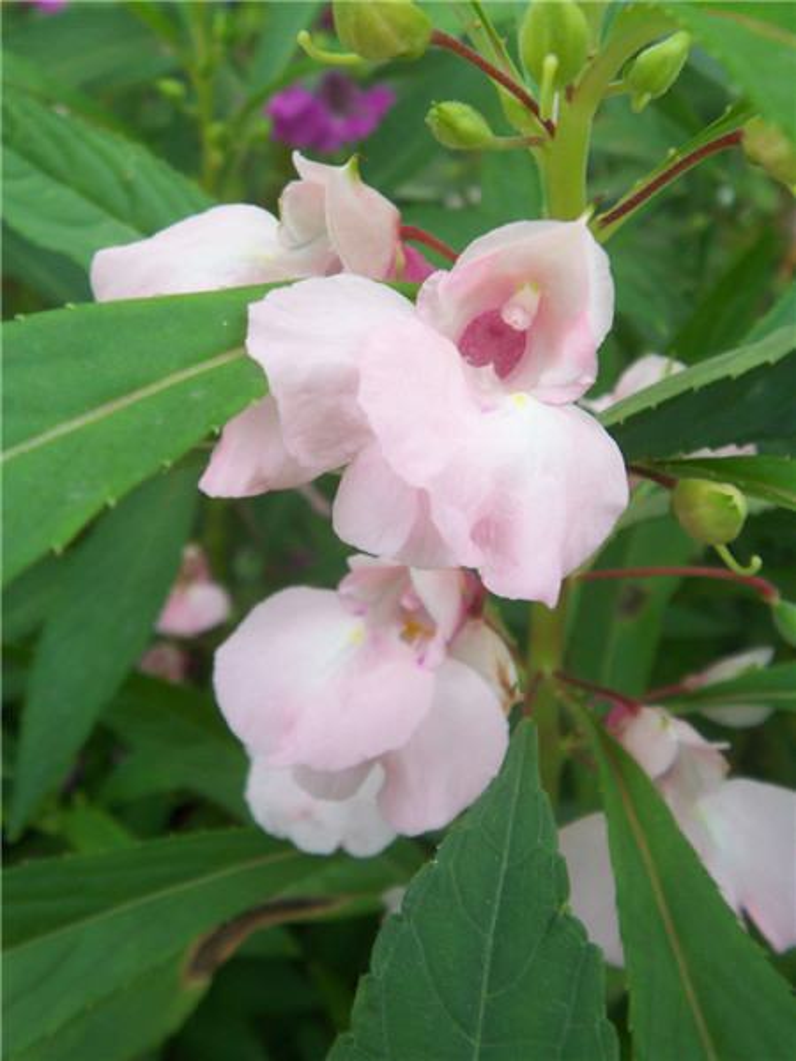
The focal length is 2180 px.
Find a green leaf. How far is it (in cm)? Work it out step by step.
Pixel: (98, 628)
Opposite edges: (9, 826), (176, 473)
Size in the image = sqrt((176 - 9)**2 + (826 - 473)**2) = 391 px
Real size ~ 6.0 cm
Distance from the camera = focal length * real size / size in the image = 2180 * 6.0 / 391 = 33.5 cm
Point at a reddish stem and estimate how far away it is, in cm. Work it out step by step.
Pixel: (688, 573)
Opposite edges: (575, 575), (775, 586)
Size in the image = sqrt((775 - 575)**2 + (586 - 575)**2) = 200 px
Real size ~ 2.3 cm
Distance from the camera = focal length * real size / size in the image = 2180 * 2.3 / 200 = 25.1 cm
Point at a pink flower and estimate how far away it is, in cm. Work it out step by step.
Pixel: (446, 414)
Opposite edges: (248, 347), (623, 474)
Size in the image = sqrt((623 - 248)**2 + (474 - 347)**2) = 396 px
Real size ~ 3.8 cm
Distance from the camera = focal length * real size / size in the image = 2180 * 3.8 / 396 = 20.9 cm
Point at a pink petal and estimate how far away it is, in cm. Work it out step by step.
Pixel: (319, 683)
Opposite edges: (216, 658), (427, 709)
Size in the image = sqrt((427 - 216)**2 + (709 - 658)**2) = 217 px
Real size ~ 2.4 cm
Distance from the camera = focal length * real size / size in the image = 2180 * 2.4 / 217 = 24.1 cm
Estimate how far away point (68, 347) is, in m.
0.209
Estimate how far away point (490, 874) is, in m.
0.218
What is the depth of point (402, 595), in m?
0.256
